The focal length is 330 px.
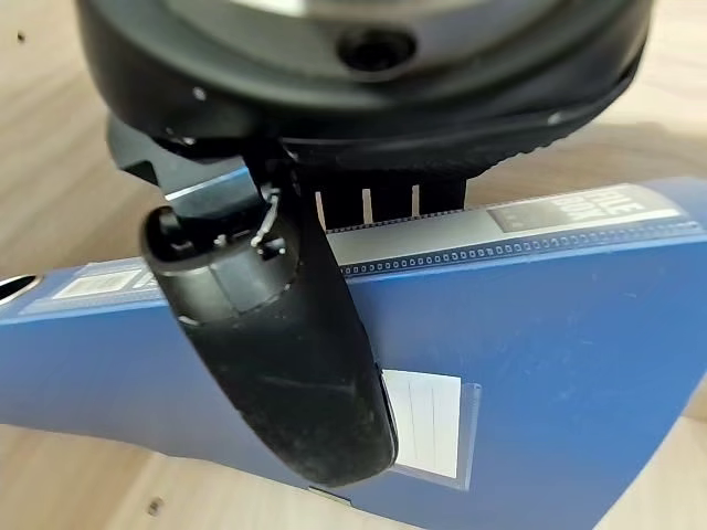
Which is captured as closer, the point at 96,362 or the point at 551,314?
the point at 551,314

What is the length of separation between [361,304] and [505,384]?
0.051 m

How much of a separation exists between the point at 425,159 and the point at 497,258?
0.092ft

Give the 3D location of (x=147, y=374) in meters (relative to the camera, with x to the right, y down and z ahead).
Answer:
(-0.080, 0.038, 0.129)

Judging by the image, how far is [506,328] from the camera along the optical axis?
0.084 metres

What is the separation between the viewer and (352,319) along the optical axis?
0.234ft

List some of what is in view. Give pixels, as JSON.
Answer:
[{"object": "blue folder", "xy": [529, 332]}]

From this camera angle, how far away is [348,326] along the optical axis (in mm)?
69

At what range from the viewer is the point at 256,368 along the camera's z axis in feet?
0.210

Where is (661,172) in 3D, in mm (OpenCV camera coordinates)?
(116, -39, 124)

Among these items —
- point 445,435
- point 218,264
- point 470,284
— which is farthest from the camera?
point 445,435

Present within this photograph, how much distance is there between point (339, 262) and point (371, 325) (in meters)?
0.019

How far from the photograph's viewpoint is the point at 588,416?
0.101m

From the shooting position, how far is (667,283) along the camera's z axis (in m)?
0.070

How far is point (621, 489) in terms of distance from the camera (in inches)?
4.71

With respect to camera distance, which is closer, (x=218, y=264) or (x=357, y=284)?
(x=218, y=264)

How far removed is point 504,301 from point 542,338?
0.018m

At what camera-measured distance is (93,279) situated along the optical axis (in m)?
0.116
